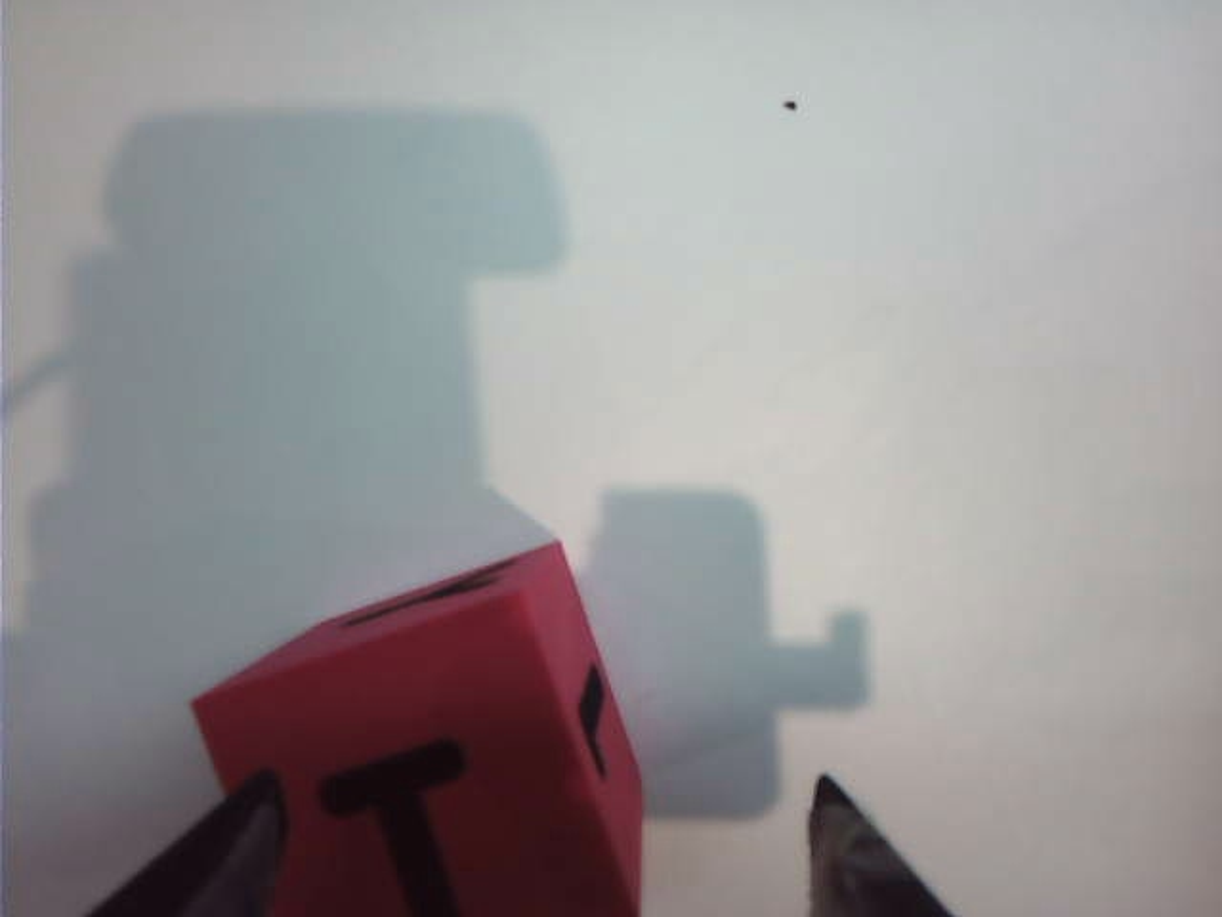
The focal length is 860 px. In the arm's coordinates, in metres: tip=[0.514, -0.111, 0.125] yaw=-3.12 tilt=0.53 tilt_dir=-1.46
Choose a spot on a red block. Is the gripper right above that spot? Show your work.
Red block: at (440, 726)
Where the gripper would land: (566, 745)
Offset right in the image ~ -0.017 m
Offset up in the image ~ 0.002 m
Image right, in the arm's axes = (cos(yaw), sin(yaw)) = (cos(-3.12), sin(-3.12)) = (-1.000, -0.022)
Image up, in the arm's axes = (-sin(yaw), cos(yaw)) = (0.022, -1.000)
Move = offset right * image right + offset up * image up = -0.017 * (-1.000, -0.022) + 0.002 * (0.022, -1.000) = (0.017, -0.002) m
Target = tip + move = (0.514, -0.111) + (0.017, -0.002) = (0.531, -0.113) m
Length of the move = sqrt(0.017**2 + (-0.002)**2) = 0.017 m
Lined up (within 0.02 m)? 0.017 < 0.02, so yes
